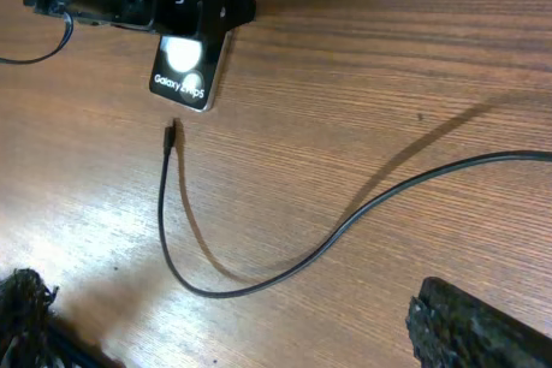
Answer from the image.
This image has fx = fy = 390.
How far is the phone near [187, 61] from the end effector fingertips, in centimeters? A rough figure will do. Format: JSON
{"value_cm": 26}

